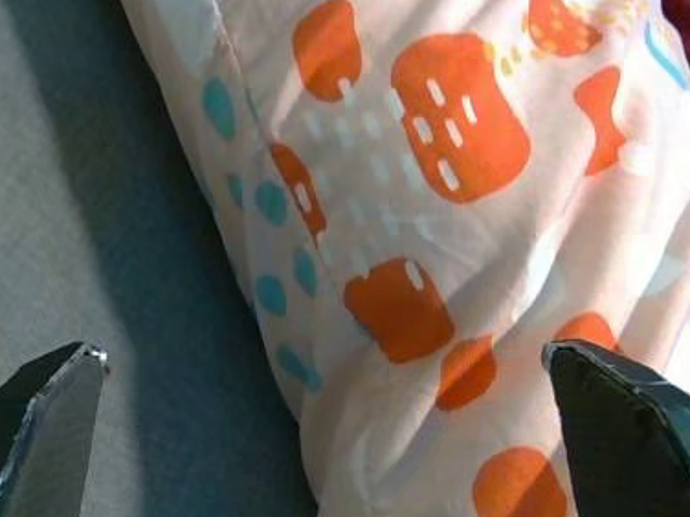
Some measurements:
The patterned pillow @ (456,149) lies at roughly 19.7 cm from the camera.
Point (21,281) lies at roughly 20.2 cm from the camera.
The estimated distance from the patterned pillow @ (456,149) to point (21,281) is 12.3 cm.
